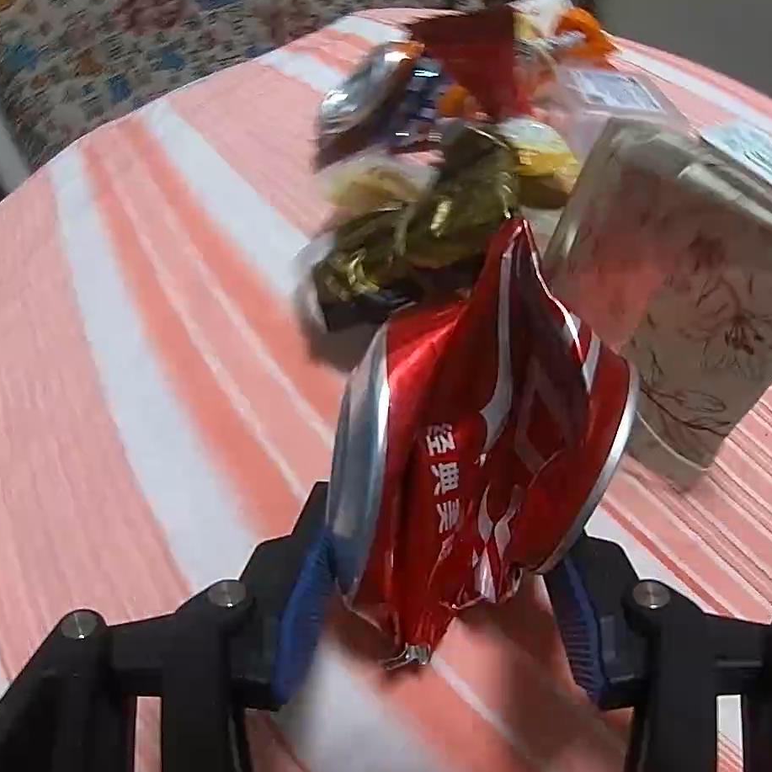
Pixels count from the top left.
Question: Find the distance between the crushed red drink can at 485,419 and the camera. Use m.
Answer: Roughly 0.099 m from the viewpoint.

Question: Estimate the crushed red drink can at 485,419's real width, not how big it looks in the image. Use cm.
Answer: About 6.1 cm across.

